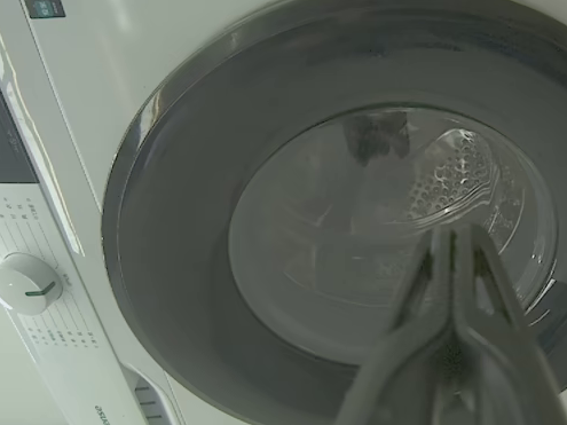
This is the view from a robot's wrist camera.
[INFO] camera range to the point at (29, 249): 53.2 centimeters
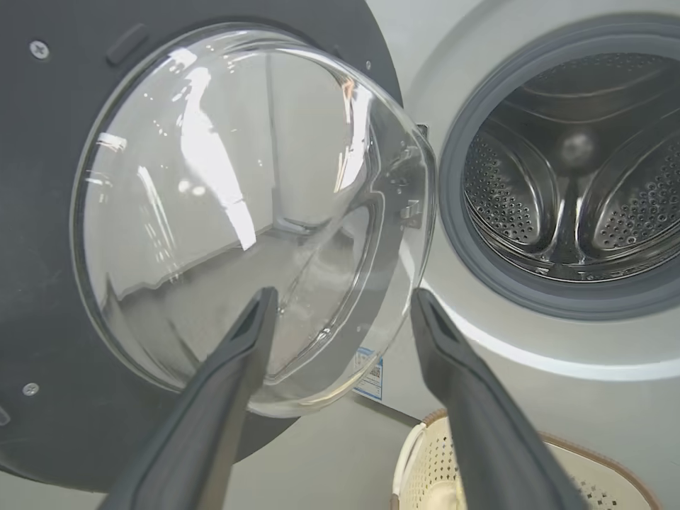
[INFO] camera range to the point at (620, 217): 62.9 centimeters
